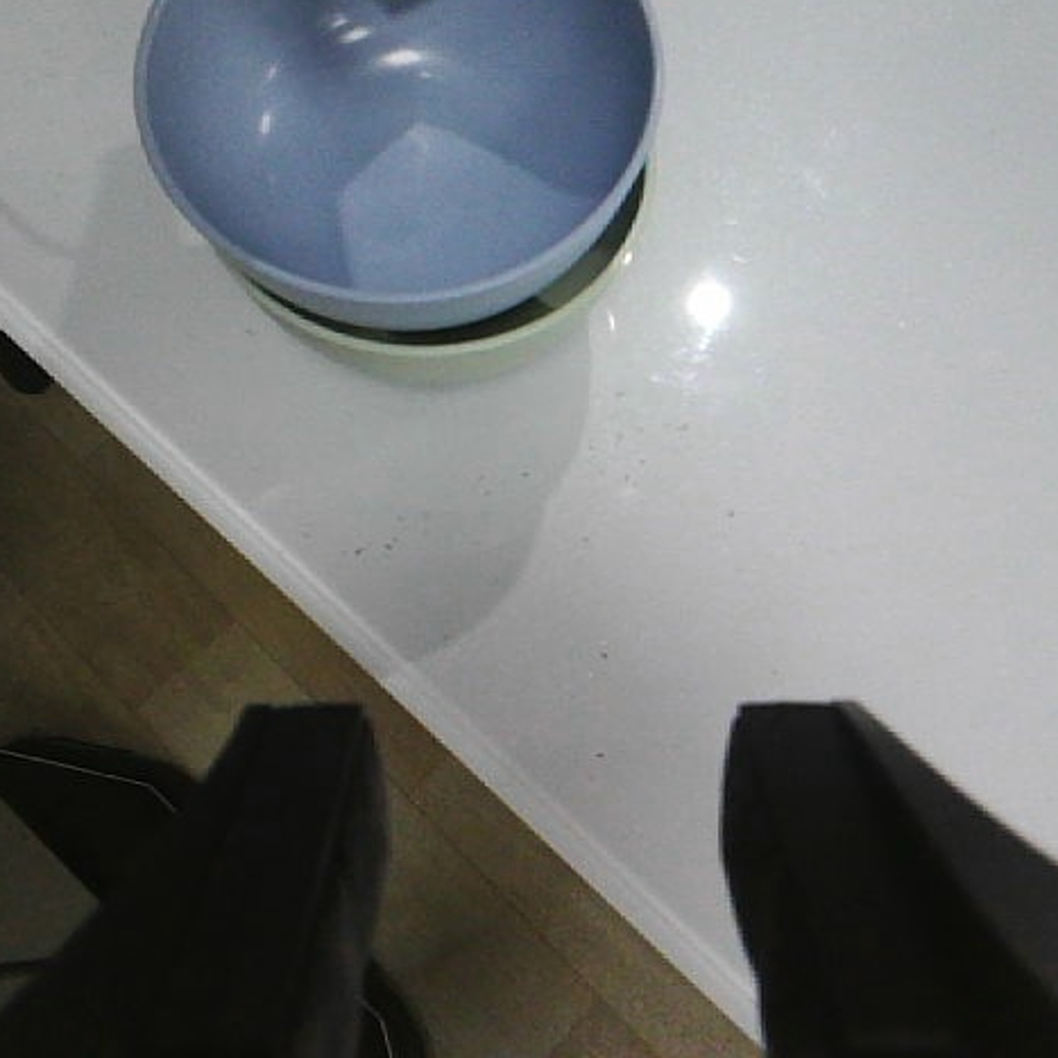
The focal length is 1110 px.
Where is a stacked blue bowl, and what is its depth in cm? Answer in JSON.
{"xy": [402, 130], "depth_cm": 36.9}
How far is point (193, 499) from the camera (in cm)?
34.7
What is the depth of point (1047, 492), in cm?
35.9
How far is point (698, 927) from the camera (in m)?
0.306
